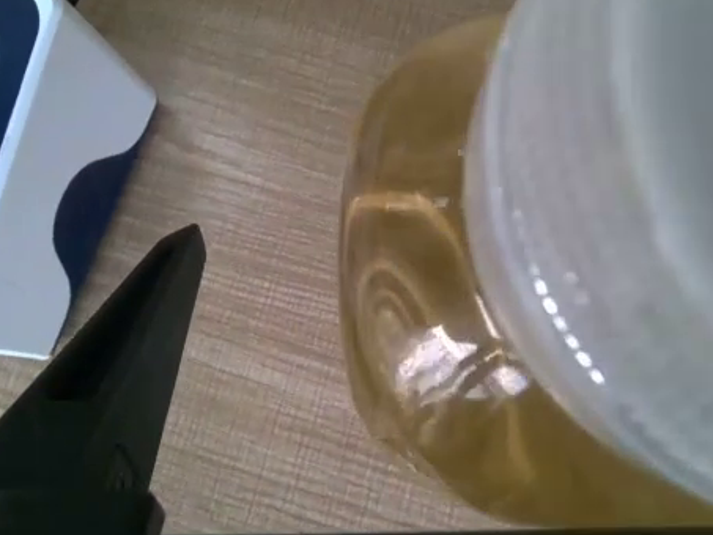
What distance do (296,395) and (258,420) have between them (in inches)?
0.61

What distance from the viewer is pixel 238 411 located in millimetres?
178

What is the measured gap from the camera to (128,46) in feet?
0.66

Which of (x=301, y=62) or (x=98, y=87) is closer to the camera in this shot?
(x=98, y=87)

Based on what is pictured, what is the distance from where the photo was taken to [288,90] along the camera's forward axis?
0.20 metres

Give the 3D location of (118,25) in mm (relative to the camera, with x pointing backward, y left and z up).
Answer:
(-203, 94, 96)

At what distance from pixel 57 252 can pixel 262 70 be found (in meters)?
0.10

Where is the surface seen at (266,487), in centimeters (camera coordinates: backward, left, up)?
(-17.4, 3.0, -7.4)

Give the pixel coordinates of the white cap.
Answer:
(679, 191)

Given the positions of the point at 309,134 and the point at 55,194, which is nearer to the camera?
the point at 55,194

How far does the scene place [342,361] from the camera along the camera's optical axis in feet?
0.59

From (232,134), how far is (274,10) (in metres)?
0.05

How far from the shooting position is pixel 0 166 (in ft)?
0.43

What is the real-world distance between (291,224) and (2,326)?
3.70 inches

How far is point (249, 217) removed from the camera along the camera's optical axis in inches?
7.46

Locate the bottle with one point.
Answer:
(458, 315)

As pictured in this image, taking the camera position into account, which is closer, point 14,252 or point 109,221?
point 14,252

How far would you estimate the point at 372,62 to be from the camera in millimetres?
198

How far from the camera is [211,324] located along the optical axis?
18.3 centimetres
